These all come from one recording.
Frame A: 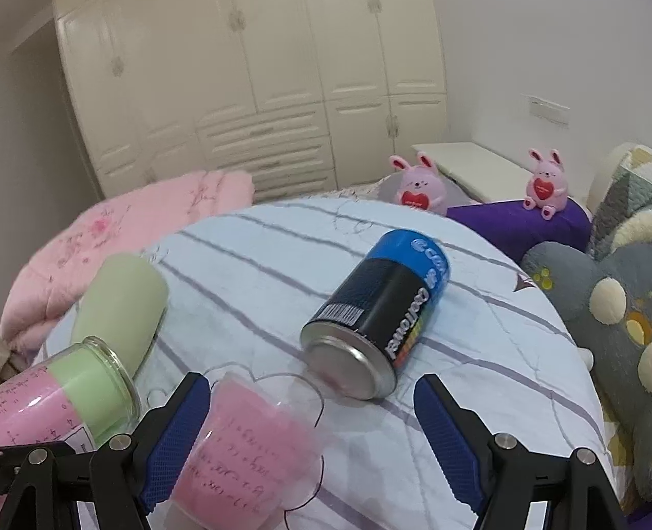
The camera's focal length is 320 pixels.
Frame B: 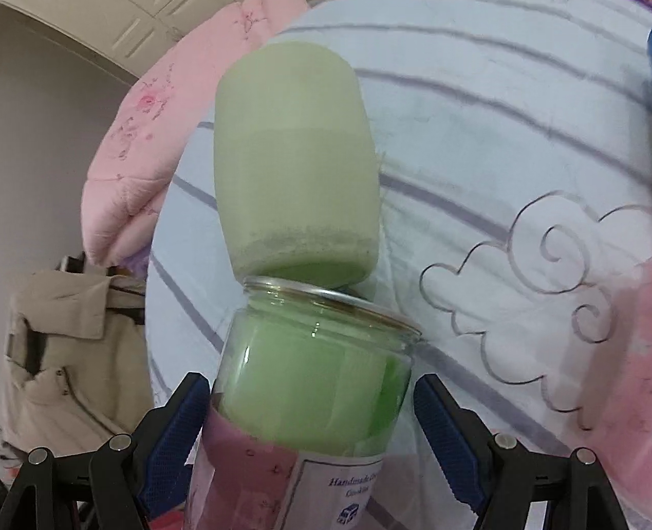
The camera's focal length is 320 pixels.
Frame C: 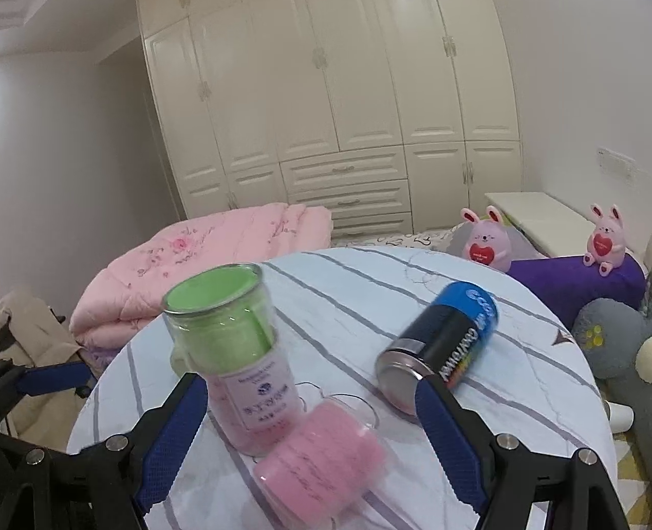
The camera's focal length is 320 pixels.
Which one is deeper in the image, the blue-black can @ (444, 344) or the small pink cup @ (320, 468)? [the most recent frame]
blue-black can

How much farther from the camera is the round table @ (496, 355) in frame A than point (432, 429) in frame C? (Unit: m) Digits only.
0.10

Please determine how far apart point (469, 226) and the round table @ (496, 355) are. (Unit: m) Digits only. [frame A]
0.50

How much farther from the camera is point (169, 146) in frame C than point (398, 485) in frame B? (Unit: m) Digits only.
1.90

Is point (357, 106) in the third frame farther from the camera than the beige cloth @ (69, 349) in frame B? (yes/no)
yes

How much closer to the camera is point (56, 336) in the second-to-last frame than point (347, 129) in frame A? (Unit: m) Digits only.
1.37

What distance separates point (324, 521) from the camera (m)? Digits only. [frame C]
0.14

